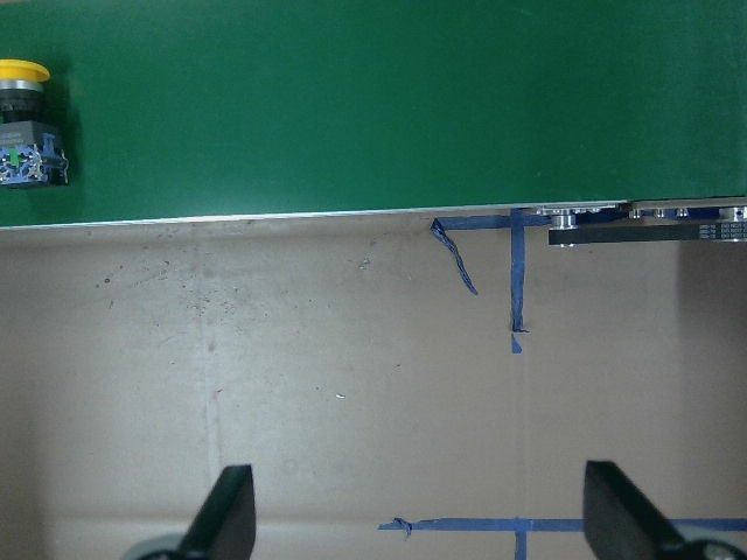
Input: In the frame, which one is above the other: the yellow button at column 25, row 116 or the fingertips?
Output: The yellow button at column 25, row 116.
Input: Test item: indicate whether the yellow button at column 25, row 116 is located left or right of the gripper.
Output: Left.
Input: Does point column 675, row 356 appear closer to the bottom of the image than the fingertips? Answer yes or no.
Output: No.
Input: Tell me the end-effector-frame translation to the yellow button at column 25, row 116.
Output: 23.6 cm left / 14.1 cm up / 20.0 cm forward.
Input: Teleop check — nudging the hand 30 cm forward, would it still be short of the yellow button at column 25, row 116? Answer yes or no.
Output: No.
